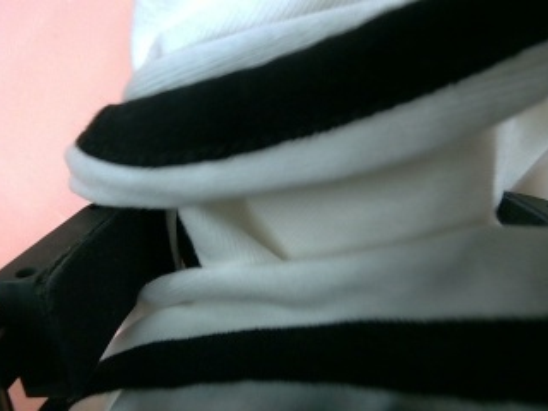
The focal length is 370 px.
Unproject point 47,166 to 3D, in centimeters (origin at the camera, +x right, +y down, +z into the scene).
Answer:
(-8.2, -1.4, 13.7)

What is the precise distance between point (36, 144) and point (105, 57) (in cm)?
4.1

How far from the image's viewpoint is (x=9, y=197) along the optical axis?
0.141 m

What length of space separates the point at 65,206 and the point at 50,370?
0.088 metres

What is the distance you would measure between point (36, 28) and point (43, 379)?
123 millimetres

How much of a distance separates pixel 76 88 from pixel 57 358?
102 mm

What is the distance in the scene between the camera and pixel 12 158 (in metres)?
0.139

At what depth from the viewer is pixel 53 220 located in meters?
0.139

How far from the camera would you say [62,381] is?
6.4 centimetres

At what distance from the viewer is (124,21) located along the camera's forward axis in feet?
0.421

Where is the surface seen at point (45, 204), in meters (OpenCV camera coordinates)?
(-0.084, 0.000, 0.139)

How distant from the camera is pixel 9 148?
0.139m

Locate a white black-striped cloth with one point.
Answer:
(369, 206)

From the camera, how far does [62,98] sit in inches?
5.27

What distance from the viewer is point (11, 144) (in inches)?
5.46
